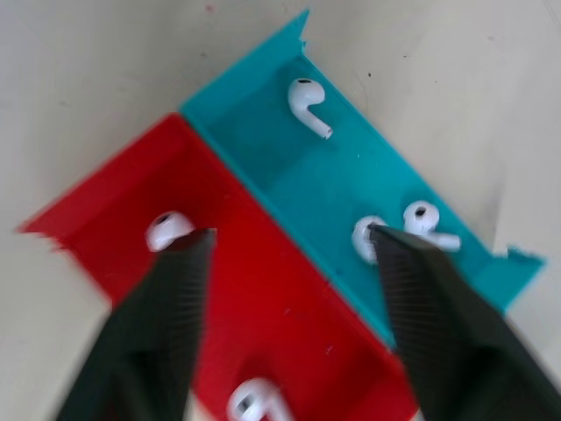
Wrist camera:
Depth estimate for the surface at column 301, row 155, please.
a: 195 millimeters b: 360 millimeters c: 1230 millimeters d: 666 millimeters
a: 195 millimeters
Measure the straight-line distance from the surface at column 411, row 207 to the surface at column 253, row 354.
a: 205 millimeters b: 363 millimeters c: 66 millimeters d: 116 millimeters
d: 116 millimeters
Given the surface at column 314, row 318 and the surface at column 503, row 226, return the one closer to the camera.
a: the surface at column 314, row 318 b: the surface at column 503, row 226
a: the surface at column 314, row 318
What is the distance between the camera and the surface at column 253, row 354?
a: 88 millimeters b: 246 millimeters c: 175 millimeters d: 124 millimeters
c: 175 millimeters
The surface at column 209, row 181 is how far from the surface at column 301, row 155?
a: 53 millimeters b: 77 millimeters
a: 53 millimeters
